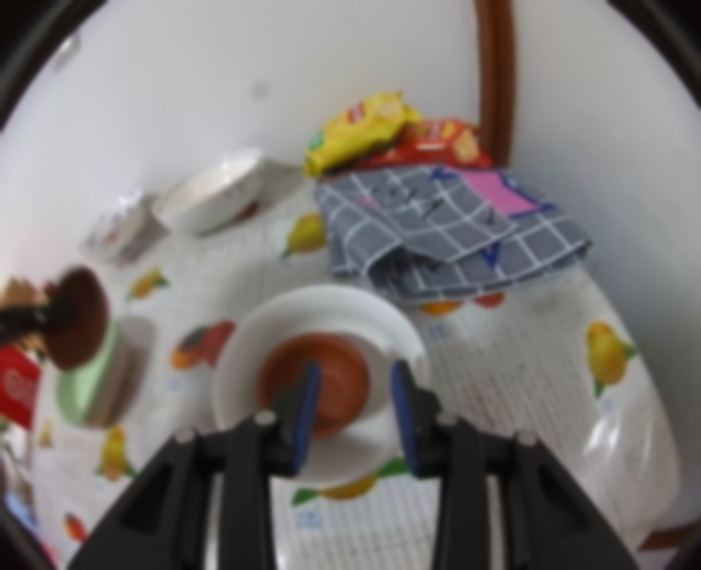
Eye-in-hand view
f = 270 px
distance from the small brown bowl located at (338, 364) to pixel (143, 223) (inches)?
18.5 inches
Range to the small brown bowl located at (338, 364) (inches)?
6.5 inches
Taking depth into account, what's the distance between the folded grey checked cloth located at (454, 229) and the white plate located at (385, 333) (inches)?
5.7 inches
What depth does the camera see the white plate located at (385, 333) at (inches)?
6.4 inches
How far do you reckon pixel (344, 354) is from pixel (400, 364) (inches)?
2.4 inches
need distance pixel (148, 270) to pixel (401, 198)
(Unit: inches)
14.9 inches
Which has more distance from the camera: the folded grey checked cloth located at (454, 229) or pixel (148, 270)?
pixel (148, 270)
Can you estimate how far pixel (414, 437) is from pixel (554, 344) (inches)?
7.5 inches
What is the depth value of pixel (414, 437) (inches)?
2.8 inches
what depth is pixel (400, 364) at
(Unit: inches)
4.3 inches
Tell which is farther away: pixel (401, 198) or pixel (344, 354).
pixel (401, 198)
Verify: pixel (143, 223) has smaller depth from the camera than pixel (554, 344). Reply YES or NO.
NO
